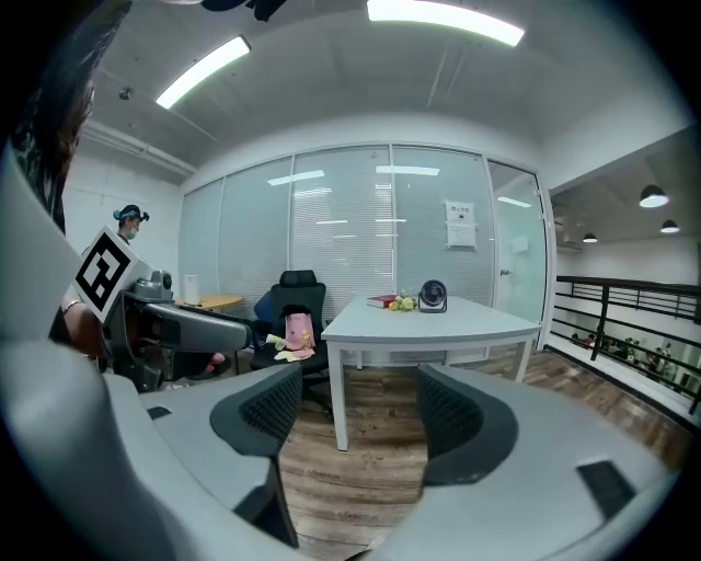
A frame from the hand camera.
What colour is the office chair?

The office chair is black.

Work out which of the paper notice @ 460,229 and the spot at pixel 211,255 is closer to the camera.

the paper notice @ 460,229

The spot at pixel 277,205 is it farther from camera than the spot at pixel 215,322?

yes

Of the spot at pixel 371,361 and the spot at pixel 368,301, which lies nearer to the camera?

the spot at pixel 368,301

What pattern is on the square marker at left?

It has a blocky black-and-white pattern, like a printed tracking tag.

is the camera less than 12 ft away from the spot at pixel 273,270

yes

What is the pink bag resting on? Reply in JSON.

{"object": "pink bag", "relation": "on", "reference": "office chair"}

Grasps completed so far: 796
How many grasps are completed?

796 grasps have been completed so far.

